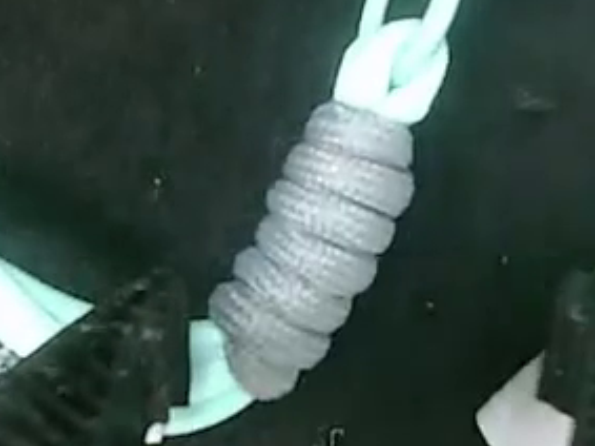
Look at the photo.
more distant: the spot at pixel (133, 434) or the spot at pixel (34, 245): the spot at pixel (34, 245)
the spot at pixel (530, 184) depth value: 14.2 cm
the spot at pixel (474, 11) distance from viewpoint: 13.3 cm
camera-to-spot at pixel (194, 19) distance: 13.2 cm
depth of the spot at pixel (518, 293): 14.9 cm
